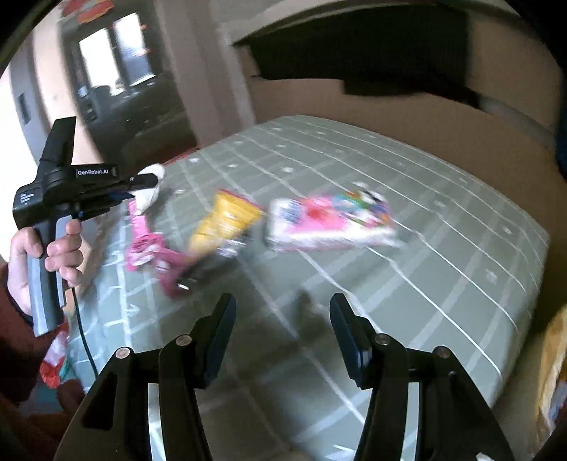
Q: So how far is point (233, 293) from point (210, 165)?
a) 128 mm
b) 274 mm
c) 587 mm
A: b
Q: Say which is more distant from the camera: point (256, 281) or point (291, 124).
a) point (291, 124)
b) point (256, 281)
A: a
Q: Which of these is closer to the viewer: point (332, 368) or point (344, 104)?
a) point (344, 104)
b) point (332, 368)
A: b
